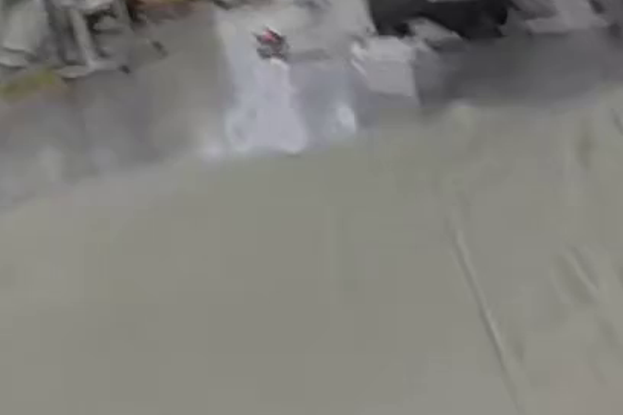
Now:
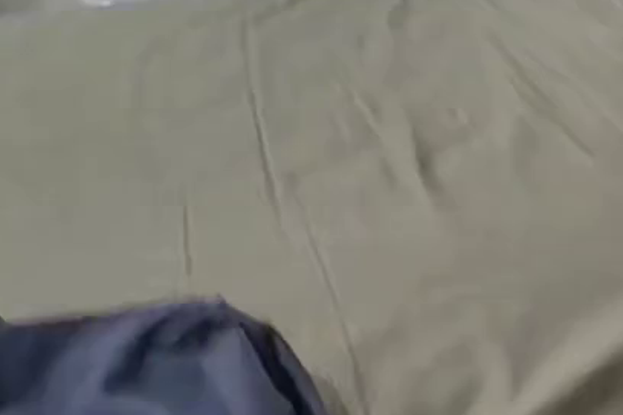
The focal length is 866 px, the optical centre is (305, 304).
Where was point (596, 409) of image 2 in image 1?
out of view
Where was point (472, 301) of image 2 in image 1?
out of view
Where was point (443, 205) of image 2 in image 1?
out of view
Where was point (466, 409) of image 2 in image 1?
out of view
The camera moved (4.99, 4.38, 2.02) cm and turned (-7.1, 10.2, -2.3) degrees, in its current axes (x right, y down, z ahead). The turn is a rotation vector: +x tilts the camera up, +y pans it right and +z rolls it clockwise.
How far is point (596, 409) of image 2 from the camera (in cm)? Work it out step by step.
Match in image 1: out of view, so can't triangulate
Depth by eye ≈ 37.4 cm
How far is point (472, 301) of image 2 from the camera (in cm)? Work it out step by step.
Match in image 1: out of view, so can't triangulate
Depth by eye ≈ 45.1 cm
